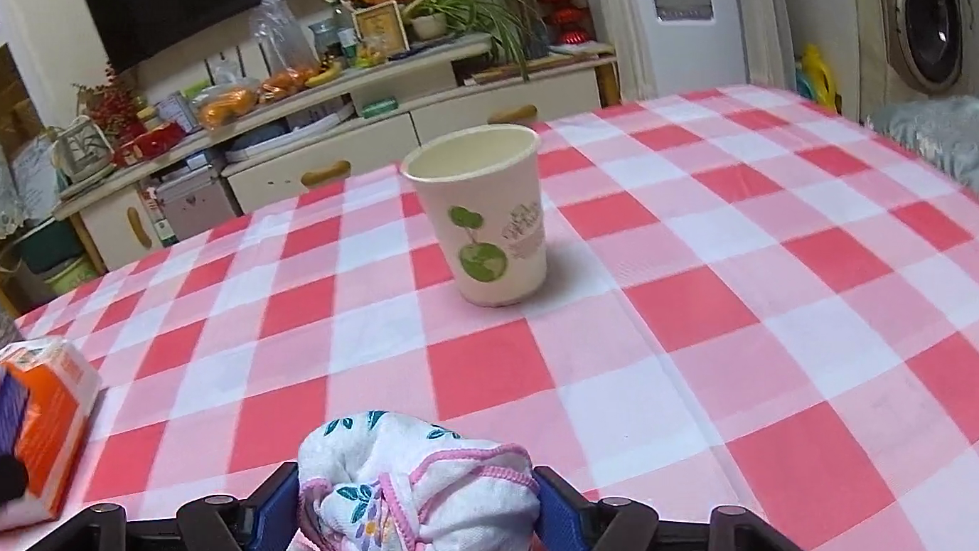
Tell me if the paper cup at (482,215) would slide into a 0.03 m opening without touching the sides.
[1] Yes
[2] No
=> 2
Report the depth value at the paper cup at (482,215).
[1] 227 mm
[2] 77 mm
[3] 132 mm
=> 1
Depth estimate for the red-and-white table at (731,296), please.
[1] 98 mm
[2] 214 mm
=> 2
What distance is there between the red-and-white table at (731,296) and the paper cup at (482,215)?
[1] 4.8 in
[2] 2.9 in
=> 1
